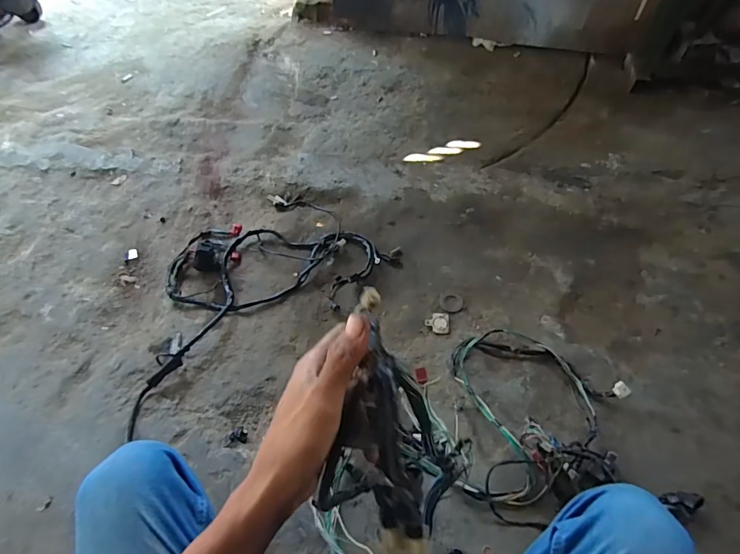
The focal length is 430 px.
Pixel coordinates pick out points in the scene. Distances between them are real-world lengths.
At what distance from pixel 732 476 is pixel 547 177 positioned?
0.81m

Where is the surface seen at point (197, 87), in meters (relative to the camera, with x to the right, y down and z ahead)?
(-0.643, -0.706, 1.589)

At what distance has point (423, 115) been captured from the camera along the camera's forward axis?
1.43 meters

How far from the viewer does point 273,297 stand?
1.02 metres

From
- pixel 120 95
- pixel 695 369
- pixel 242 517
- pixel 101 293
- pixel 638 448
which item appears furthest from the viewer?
pixel 120 95

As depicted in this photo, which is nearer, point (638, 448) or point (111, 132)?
point (638, 448)

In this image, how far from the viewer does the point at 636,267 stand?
104.5 centimetres

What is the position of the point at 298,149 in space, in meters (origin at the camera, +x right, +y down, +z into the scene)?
(-0.222, -0.396, 1.330)

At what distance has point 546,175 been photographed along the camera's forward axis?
4.070 ft

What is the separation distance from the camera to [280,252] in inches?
42.99

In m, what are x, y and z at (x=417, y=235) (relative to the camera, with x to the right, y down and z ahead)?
(0.124, -0.110, 1.124)

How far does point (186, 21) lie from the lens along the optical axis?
1903 millimetres

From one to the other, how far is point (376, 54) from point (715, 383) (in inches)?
57.24

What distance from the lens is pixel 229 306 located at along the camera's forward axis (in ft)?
3.30

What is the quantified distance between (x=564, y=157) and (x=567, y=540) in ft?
3.65

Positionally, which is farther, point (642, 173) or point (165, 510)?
point (642, 173)

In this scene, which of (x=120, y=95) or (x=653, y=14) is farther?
(x=120, y=95)

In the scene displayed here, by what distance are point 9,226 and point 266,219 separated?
2.312 ft

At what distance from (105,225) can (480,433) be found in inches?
43.18

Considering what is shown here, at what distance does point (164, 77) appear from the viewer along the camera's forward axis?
1.63 m

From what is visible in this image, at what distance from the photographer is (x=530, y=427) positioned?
2.455 feet

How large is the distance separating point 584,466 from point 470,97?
1.19m

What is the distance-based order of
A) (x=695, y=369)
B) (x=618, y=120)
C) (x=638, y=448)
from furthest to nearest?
1. (x=618, y=120)
2. (x=695, y=369)
3. (x=638, y=448)
